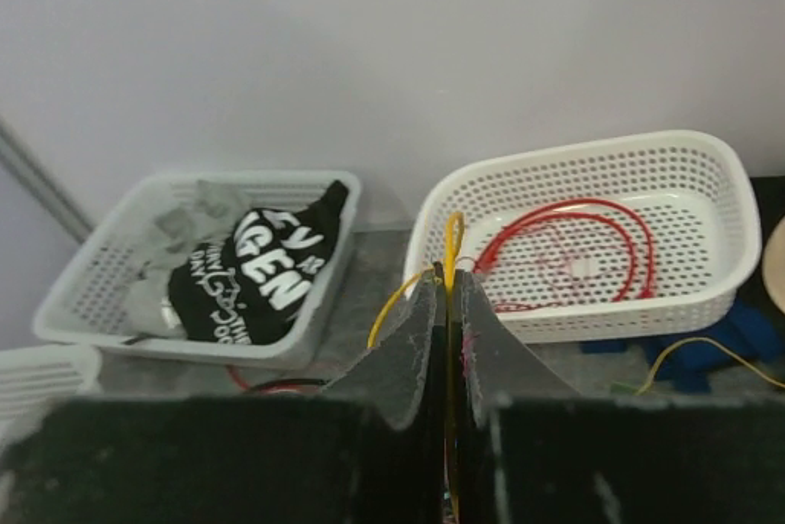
The black cloth @ (239,292) stays put; if you carried the white basket @ (683,181) there, would you move it right or left across the image? left
For reaching the white basket @ (683,181), does the black cloth @ (239,292) go up or down in the picture? up
